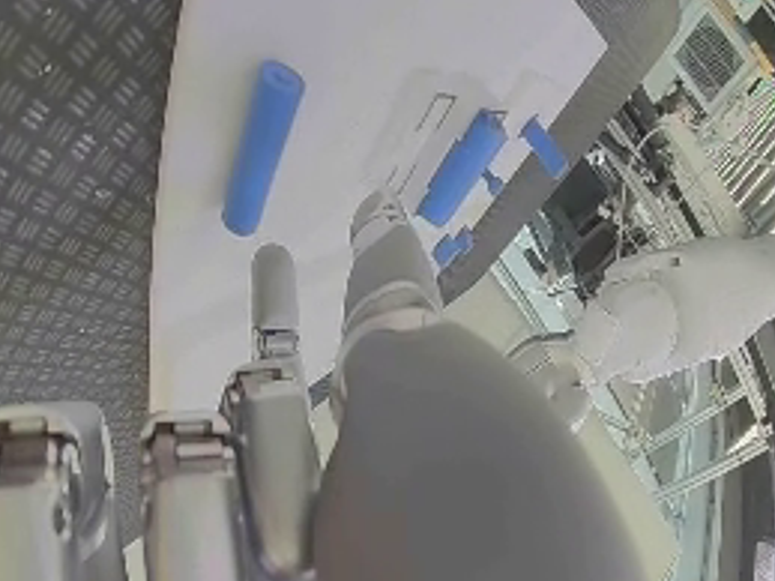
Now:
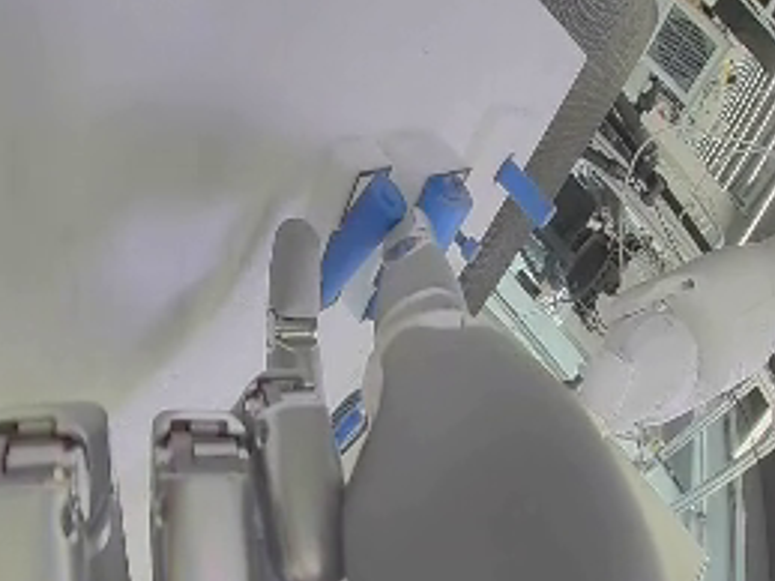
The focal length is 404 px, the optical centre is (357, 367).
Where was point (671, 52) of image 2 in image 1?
[699, 60]
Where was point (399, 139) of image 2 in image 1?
[458, 76]
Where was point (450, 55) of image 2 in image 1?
[500, 23]
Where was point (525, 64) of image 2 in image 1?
[553, 41]
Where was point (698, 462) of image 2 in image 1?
[682, 461]
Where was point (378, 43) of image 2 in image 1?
[458, 5]
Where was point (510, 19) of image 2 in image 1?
[546, 4]
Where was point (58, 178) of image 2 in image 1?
[274, 32]
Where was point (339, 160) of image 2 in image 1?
[419, 80]
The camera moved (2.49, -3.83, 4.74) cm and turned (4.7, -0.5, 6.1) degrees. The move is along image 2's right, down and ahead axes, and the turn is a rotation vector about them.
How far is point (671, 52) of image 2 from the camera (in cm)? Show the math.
Match in image 1: (699, 60)
Lens distortion: too large to triangulate
Depth by eye ≈ 166.7 cm
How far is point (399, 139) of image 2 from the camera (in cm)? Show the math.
Match in image 1: (458, 76)
Lens distortion: too large to triangulate
Depth by eye ≈ 14.1 cm
